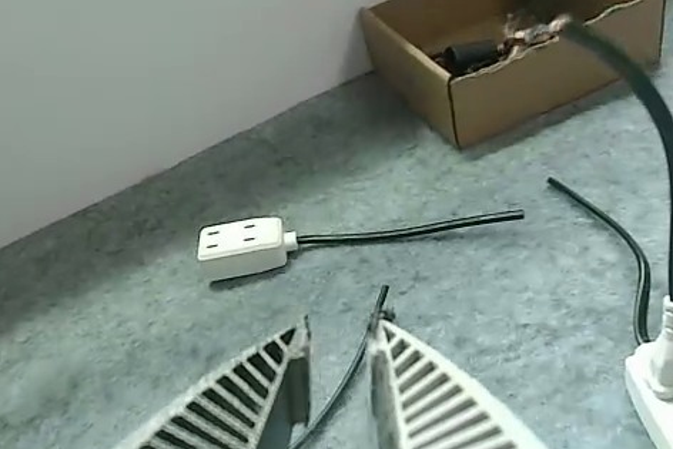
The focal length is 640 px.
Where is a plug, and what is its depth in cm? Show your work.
Position in the image: (247, 247)
Edge pixels: (197, 256), (295, 238)
Apparent size = √((295 − 197)² + (256 − 238)²) = 100 px
True size ≈ 5.6 cm
Distance from the camera = focal length × true size ÷ apparent size = 640 × 5.6 ÷ 100 = 35.8 cm
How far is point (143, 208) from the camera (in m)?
0.458
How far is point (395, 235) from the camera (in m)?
0.360
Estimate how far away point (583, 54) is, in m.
0.398
